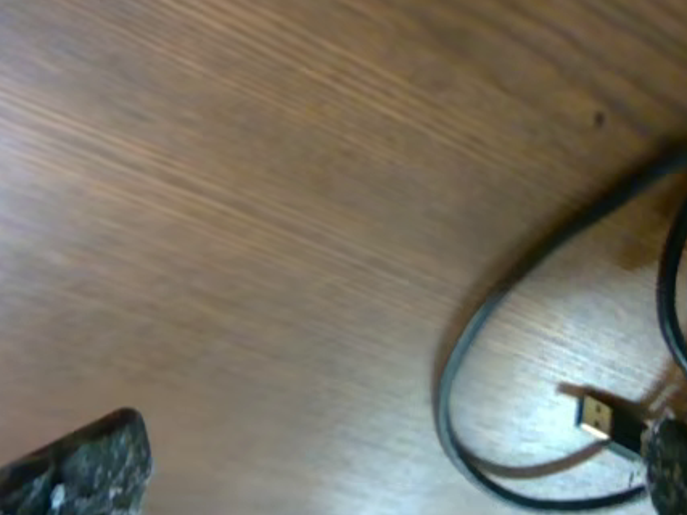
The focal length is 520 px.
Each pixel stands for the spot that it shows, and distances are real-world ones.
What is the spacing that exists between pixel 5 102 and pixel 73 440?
108mm

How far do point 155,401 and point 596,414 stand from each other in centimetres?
16.1

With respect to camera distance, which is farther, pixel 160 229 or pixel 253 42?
pixel 160 229

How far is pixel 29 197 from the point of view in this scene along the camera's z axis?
160 millimetres

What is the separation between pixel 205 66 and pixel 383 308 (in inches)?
3.49

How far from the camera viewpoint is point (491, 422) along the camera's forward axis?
7.59 inches

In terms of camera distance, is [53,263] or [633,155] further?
[53,263]

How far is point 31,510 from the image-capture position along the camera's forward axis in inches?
2.76

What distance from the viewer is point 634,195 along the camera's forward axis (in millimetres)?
151

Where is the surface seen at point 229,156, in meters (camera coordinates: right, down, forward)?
(-0.032, -0.029, 0.154)

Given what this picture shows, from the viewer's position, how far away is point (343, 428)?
195 millimetres

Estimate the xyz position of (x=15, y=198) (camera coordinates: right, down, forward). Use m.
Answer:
(-0.093, -0.017, 0.161)

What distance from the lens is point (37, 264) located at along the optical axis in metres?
0.17

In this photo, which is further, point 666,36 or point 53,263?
point 53,263

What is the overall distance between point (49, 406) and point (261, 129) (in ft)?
0.41

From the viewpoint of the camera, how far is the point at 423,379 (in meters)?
0.18

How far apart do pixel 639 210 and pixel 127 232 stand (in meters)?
0.16

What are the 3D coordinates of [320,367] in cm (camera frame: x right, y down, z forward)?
(-0.7, 3.8, 18.3)

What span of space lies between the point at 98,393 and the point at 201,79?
0.11m

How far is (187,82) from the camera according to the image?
0.478ft

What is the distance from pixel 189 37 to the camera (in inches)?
5.54
